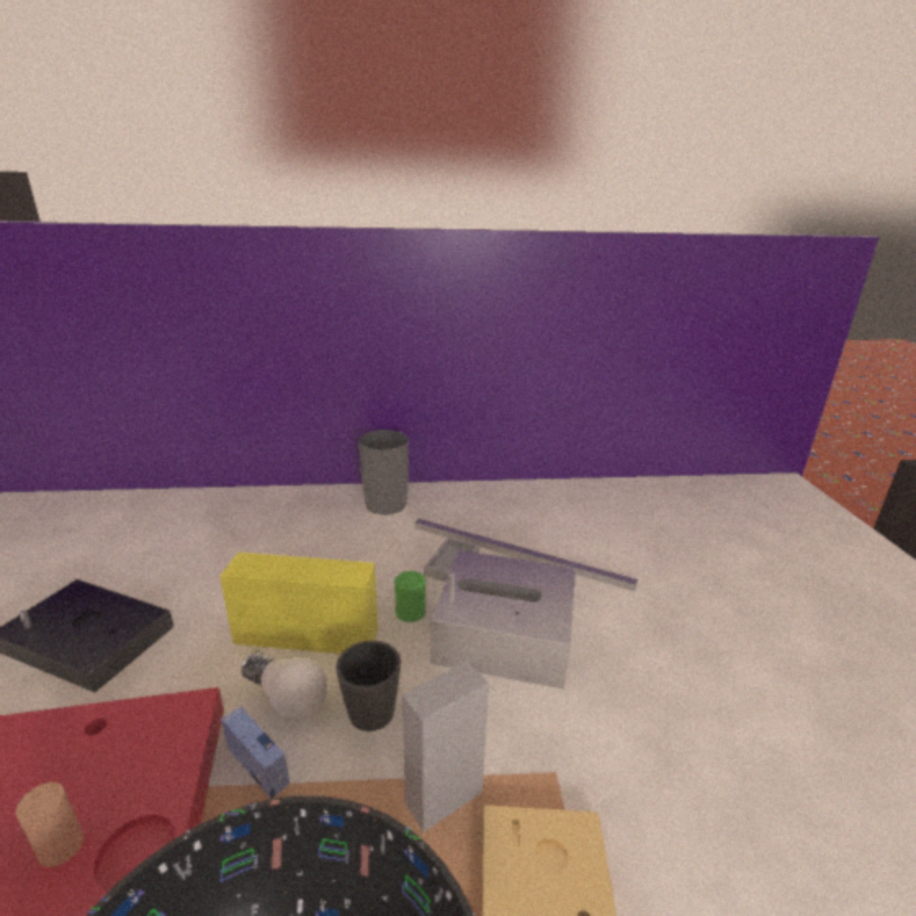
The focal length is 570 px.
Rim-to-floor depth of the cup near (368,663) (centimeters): 5.0 cm
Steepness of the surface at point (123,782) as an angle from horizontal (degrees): 0°
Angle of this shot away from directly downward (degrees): 64°
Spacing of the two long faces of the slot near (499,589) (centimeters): 2.1 cm
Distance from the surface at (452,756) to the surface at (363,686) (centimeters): 14.4 cm
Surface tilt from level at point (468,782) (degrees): 90°
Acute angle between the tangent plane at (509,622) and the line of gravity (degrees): 89°
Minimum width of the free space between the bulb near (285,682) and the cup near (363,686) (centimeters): 1.5 cm
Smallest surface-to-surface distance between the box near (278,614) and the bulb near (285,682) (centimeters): 3.3 cm
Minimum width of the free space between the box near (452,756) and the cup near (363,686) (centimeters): 6.2 cm
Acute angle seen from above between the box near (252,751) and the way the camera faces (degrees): 49°
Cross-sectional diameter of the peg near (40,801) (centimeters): 2.5 cm
